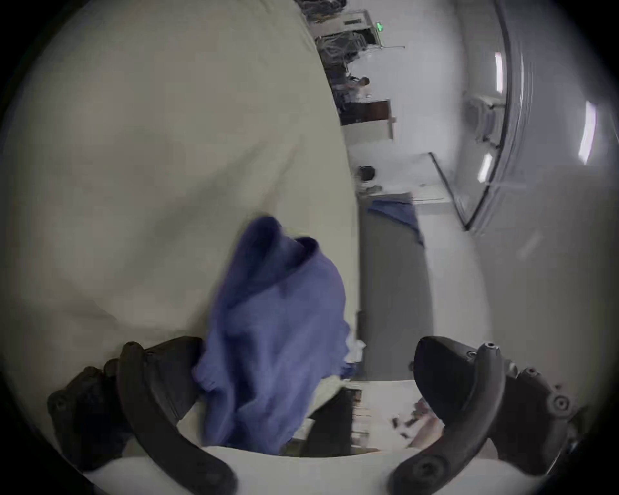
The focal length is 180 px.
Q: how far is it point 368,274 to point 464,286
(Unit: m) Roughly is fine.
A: 5.37 m
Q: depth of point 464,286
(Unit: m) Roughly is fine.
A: 4.22 m
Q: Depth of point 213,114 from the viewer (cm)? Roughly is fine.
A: 12 cm
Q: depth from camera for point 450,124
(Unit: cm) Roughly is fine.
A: 468 cm
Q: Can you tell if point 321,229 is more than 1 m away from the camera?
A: No
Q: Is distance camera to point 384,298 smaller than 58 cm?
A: No
